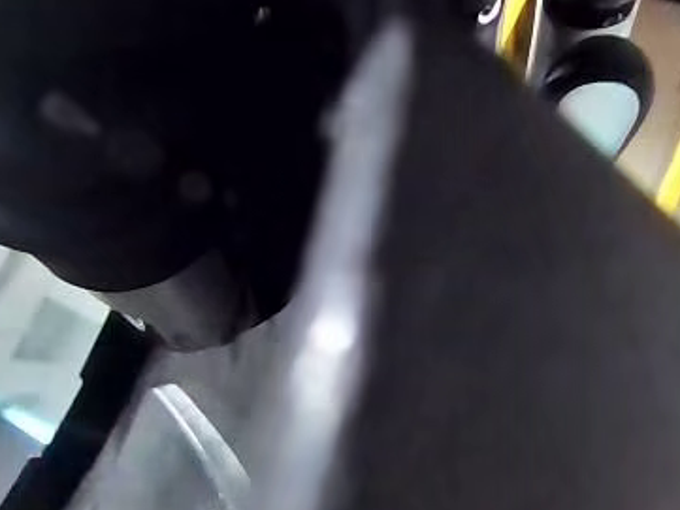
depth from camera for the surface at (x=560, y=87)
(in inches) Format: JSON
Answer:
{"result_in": 4.8}
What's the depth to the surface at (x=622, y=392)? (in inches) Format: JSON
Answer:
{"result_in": 2.6}
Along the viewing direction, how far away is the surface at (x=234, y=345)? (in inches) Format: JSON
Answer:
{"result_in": 2.5}
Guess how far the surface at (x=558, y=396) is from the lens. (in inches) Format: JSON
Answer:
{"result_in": 2.6}
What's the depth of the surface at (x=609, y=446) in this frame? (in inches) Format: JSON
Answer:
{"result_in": 2.5}
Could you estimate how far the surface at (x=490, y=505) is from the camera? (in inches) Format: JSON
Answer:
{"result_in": 2.4}
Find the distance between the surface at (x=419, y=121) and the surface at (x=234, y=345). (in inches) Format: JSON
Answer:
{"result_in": 1.2}
